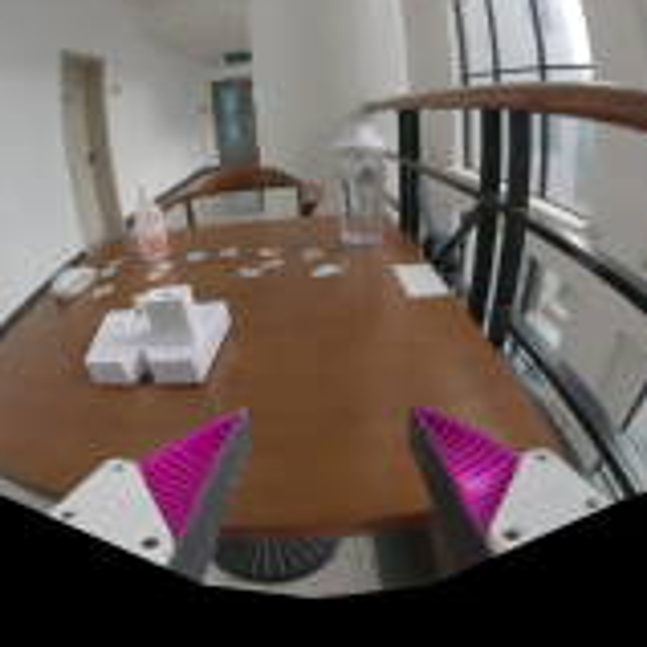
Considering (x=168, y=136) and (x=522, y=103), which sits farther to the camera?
(x=168, y=136)

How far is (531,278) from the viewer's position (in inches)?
134.41

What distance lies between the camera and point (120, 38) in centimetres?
262.8

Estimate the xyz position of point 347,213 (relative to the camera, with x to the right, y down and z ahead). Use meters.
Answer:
(0.041, -0.180, 0.568)

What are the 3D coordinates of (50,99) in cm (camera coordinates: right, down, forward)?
(-230.1, -175.4, 180.9)

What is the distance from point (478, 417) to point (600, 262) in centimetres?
26.4

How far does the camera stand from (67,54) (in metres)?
1.816

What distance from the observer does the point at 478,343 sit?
0.357 metres

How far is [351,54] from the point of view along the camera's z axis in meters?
1.262

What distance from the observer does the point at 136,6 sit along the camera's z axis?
2693mm

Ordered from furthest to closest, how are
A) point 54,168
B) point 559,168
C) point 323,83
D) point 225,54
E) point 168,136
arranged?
point 225,54
point 168,136
point 559,168
point 54,168
point 323,83

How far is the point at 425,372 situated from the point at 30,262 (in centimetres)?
282.4

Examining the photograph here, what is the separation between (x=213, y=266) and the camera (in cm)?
58.0

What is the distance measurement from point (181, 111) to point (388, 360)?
646.5 cm

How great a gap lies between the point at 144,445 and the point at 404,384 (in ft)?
0.775

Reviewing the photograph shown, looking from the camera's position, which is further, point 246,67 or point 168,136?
point 246,67

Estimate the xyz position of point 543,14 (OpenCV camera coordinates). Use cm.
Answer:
(300.1, -389.8, 251.8)

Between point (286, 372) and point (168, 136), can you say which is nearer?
point (286, 372)

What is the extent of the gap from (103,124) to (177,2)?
7.554 ft

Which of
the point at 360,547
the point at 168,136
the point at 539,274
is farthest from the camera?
the point at 168,136

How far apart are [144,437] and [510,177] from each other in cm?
60.7

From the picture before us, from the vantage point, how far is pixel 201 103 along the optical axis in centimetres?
593.4

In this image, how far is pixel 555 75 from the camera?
2962mm
